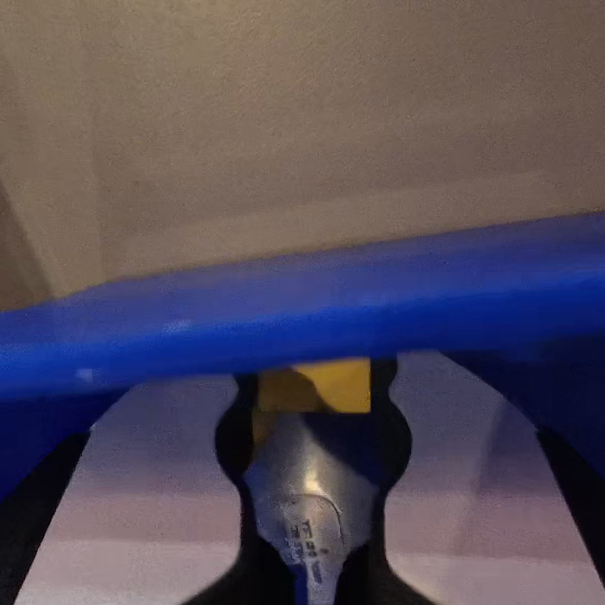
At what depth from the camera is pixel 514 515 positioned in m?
0.074

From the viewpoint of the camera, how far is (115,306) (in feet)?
0.262

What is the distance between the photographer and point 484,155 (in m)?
0.137

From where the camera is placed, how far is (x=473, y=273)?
49 mm

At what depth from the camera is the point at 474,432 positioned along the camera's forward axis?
91 mm

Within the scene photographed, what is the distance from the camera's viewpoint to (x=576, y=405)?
0.147 metres

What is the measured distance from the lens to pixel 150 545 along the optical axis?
72 mm

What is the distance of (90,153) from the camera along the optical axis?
0.501 ft

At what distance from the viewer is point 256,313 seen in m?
0.048
